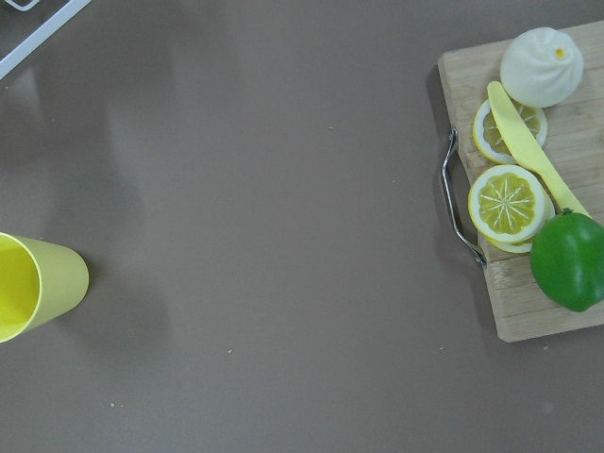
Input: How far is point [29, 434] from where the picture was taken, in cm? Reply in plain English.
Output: Measured from the camera, point [29, 434] is 37.0 cm away.
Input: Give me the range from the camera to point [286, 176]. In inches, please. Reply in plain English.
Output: Looking through the camera, point [286, 176] is about 14.7 in away.
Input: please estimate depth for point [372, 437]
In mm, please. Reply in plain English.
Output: In this image, the depth of point [372, 437] is roughly 359 mm.
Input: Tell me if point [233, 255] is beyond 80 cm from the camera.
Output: no
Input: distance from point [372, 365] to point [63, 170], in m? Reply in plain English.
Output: As the crow flies, point [372, 365] to point [63, 170] is 0.312 m.
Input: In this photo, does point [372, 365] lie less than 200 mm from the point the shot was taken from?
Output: no
